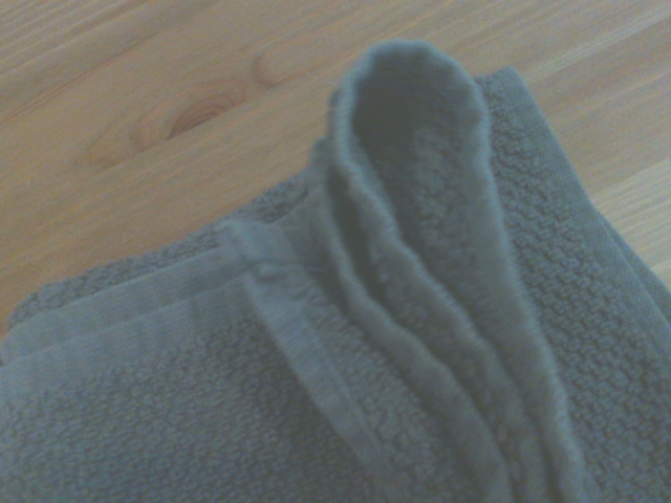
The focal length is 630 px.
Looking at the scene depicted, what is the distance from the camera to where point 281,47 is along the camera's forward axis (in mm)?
256

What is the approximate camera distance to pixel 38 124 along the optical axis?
0.260 meters

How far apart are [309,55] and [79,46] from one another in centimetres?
9.8

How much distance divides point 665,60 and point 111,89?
0.213 m

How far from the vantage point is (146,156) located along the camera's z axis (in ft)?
0.820

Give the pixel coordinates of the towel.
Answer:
(418, 314)

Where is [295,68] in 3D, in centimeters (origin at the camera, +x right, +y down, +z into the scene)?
(-1.6, -7.3, 25.2)

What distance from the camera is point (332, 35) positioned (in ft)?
0.835

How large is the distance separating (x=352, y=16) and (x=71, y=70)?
11.8cm

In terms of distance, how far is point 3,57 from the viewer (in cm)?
27.1

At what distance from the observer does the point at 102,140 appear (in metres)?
0.254

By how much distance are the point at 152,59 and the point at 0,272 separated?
0.338 feet

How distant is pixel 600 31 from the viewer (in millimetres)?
240

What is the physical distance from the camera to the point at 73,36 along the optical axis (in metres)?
0.270

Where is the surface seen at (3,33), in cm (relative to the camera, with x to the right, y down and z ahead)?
(-14.2, -9.4, 27.5)
